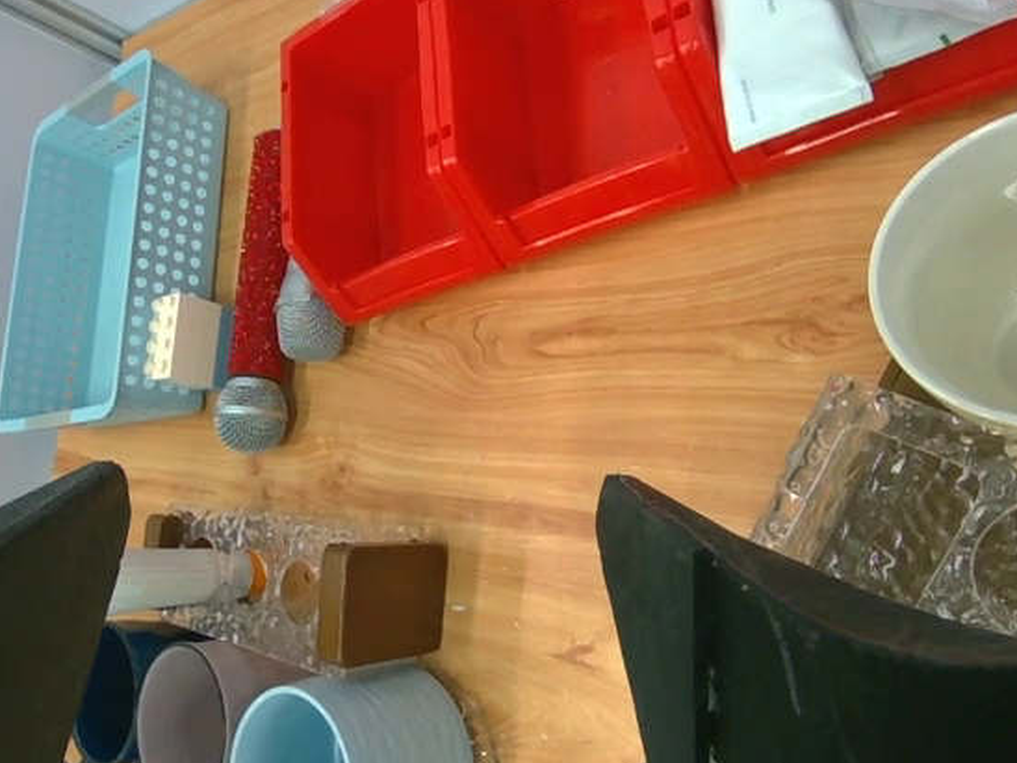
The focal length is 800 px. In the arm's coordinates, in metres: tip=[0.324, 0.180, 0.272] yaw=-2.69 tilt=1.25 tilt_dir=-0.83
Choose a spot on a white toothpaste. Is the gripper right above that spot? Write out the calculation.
White toothpaste: at (795, 80)
Spot straight below the gripper: (784, 547)
Gap right in the image ≈ 0.046 m
Gap up in the image ≈ 0.166 m
Image right, in the arm's axes = (cos(yaw), sin(yaw)) = (cos(-2.69), sin(-2.69)) = (-0.900, -0.436)
Image up, in the arm's axes = (-sin(yaw), cos(yaw)) = (0.436, -0.900)
Move = gap right × image right + gap up × image up = 0.046 × (-0.900, -0.436) + 0.166 × (0.436, -0.900) = (0.031, -0.169) m
Target = tip + move = (0.324, 0.180) + (0.031, -0.169) = (0.355, 0.011) m
Length of the move = √(0.031² + (-0.169)²) = 0.172 m
Lined up (within 0.02 m)? 0.172 ≥ 0.02, so no
